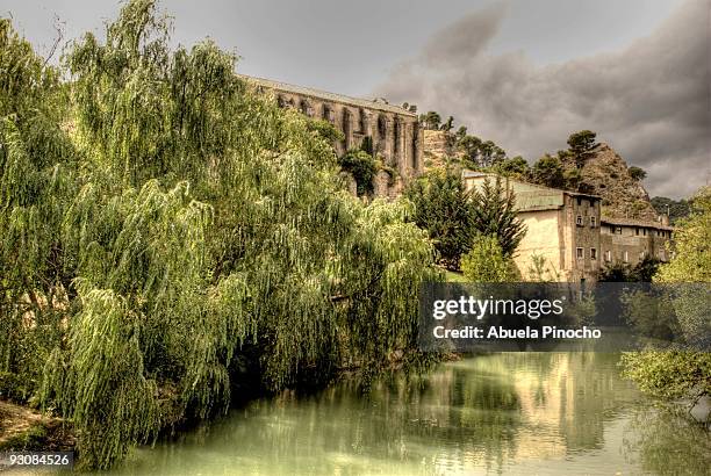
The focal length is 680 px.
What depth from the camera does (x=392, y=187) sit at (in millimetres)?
75812

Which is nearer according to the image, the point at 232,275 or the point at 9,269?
the point at 9,269

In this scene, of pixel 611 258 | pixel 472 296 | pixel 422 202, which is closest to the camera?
pixel 472 296

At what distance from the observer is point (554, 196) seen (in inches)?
2219

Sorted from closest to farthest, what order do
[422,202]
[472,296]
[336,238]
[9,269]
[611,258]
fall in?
1. [9,269]
2. [336,238]
3. [472,296]
4. [422,202]
5. [611,258]

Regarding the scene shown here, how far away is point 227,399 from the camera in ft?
57.7

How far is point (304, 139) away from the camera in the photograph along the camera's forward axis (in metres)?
26.7

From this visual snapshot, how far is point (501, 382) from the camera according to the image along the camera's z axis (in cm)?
2806

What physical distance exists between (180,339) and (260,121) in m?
7.64

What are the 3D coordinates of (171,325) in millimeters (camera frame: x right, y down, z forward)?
(-3712, 1768, 13695)

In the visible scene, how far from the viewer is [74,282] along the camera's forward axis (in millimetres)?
12953

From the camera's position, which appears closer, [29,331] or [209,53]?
[29,331]

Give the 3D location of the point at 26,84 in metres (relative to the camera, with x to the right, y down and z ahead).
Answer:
(-7.07, -3.31, 14.59)

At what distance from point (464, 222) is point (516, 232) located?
502 centimetres

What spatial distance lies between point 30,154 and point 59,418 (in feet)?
18.8

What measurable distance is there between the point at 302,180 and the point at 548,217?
42392 millimetres

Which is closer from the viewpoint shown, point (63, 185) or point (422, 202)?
point (63, 185)

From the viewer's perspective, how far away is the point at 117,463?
13.4m

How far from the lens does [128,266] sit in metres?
12.7

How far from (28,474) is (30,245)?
4.39 m

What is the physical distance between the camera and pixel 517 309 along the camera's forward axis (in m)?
41.4

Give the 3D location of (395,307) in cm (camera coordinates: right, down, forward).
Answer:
(116, 200, 1962)

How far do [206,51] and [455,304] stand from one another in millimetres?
19749
